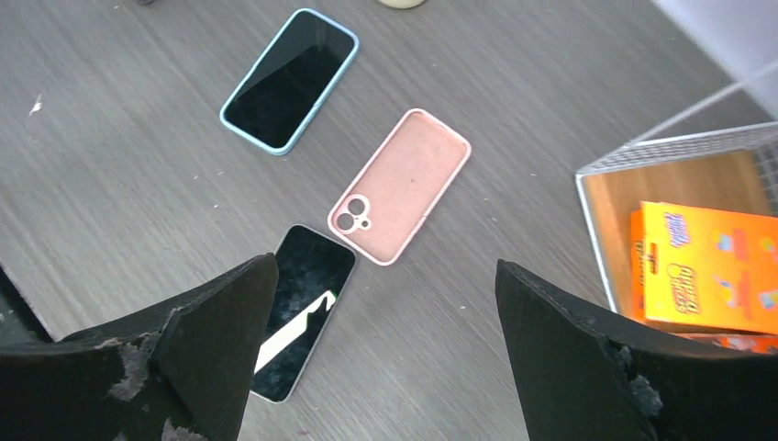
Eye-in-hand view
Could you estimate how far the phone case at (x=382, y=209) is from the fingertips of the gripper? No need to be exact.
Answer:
Around 233 mm to the phone case at (x=382, y=209).
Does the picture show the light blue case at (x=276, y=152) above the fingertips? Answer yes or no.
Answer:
Yes.
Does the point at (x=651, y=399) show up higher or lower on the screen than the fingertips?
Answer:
In the photo, the point at (x=651, y=399) appears lower than the fingertips.
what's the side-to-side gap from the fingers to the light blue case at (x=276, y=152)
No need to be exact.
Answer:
From here, 107 mm left.
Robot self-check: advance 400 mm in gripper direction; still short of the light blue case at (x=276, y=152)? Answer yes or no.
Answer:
no
